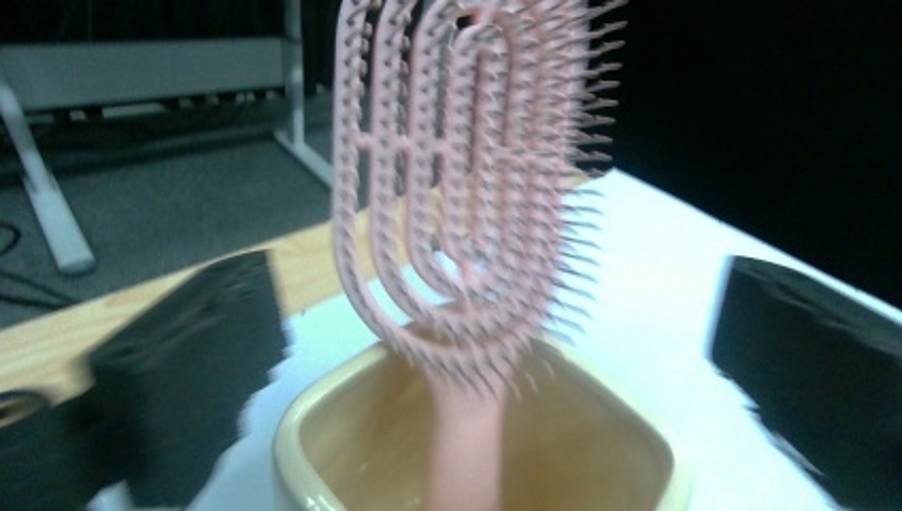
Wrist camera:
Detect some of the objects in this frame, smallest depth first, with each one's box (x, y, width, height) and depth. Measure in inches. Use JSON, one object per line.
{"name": "beige ceramic bowl", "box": [274, 343, 415, 168], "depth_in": 5.4}
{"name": "gray metal table frame", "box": [0, 0, 332, 275], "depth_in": 45.8}

